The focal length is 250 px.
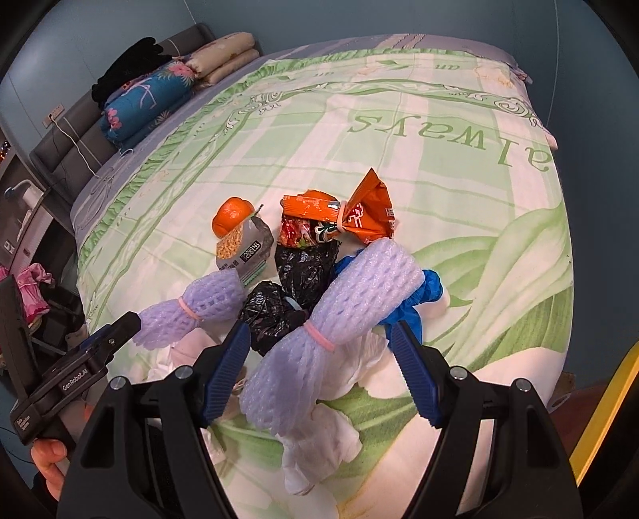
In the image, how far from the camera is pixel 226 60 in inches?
46.68

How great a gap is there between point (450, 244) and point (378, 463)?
19.9cm

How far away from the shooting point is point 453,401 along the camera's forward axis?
55mm

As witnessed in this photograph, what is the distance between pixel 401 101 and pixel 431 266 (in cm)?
33.8

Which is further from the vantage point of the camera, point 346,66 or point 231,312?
point 346,66

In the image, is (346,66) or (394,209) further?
(346,66)

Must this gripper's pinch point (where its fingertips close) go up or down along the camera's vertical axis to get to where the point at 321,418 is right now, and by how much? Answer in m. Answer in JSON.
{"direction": "down", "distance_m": 0.076}

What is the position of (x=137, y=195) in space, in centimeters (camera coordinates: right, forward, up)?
(-52.3, 53.8, 18.1)

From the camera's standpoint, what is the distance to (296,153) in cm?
36.6

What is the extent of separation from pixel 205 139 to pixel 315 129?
1.168 ft

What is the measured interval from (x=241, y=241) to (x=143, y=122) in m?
1.411

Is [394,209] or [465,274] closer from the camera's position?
[465,274]

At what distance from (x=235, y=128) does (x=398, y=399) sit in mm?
619

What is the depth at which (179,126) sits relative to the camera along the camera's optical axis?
0.772m

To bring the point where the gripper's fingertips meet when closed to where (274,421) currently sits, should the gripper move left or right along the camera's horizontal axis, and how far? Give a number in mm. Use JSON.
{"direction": "left", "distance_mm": 29}

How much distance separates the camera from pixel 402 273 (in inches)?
5.46

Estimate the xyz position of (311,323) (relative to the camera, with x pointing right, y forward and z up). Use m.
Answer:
(-0.006, 0.144, -0.039)

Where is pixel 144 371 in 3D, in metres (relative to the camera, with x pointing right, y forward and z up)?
(-0.220, 0.224, -0.140)

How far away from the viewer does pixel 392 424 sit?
145mm

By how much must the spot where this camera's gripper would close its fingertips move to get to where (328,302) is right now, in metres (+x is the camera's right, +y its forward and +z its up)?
(0.004, 0.013, 0.011)

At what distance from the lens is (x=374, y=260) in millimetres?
142

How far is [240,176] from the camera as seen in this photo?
382 mm

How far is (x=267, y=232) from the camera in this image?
0.821 ft

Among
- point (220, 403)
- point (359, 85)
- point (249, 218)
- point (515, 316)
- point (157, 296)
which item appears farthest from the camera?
point (359, 85)

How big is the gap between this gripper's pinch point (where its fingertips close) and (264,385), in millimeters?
53

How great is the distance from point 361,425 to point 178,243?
34.4 cm

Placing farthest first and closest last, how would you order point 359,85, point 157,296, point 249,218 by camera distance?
point 359,85
point 157,296
point 249,218
